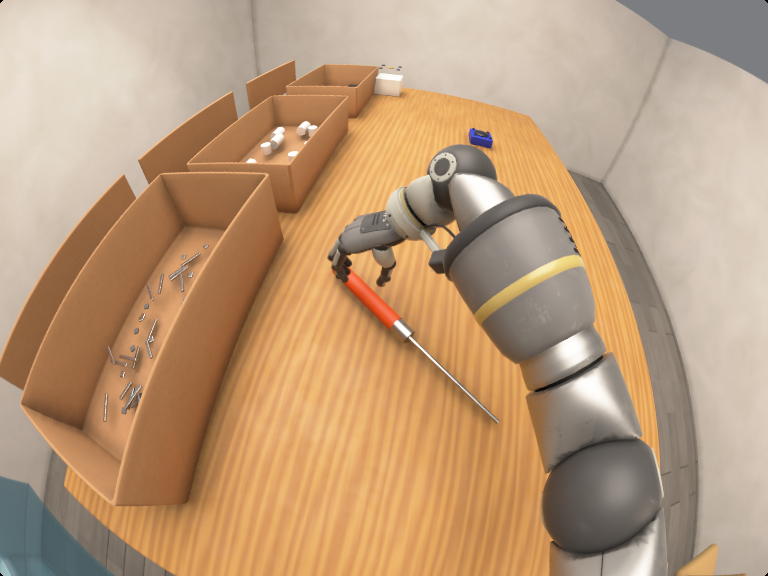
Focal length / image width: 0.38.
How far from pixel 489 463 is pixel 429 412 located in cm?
12.2

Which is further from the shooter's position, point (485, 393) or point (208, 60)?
point (208, 60)

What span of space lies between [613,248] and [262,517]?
8.639 feet

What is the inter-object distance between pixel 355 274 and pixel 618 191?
321.1cm

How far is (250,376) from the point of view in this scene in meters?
0.395

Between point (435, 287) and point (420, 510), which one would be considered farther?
point (435, 287)

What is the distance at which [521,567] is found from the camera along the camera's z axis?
0.790ft

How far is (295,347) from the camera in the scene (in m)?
0.431

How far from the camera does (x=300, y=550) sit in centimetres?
25.5

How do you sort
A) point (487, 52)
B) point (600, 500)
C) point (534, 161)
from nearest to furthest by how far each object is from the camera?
1. point (600, 500)
2. point (534, 161)
3. point (487, 52)

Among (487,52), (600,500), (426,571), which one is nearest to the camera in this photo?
(600,500)

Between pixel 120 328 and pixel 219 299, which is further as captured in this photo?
pixel 120 328

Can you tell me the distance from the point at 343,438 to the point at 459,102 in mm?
1480

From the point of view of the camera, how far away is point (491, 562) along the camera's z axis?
9.90 inches

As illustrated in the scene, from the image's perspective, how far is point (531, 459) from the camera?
0.345 m

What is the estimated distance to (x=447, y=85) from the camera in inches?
83.84

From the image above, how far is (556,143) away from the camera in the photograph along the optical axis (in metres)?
2.322

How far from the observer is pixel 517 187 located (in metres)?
0.757

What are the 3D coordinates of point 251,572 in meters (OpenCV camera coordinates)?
(-0.179, 0.384, 0.221)

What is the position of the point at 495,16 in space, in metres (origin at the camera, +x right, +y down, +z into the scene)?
(0.920, -2.241, 1.492)

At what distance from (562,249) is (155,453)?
44.5cm

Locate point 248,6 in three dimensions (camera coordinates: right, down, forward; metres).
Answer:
(-1.240, -2.576, 1.512)

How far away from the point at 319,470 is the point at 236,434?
0.430 ft
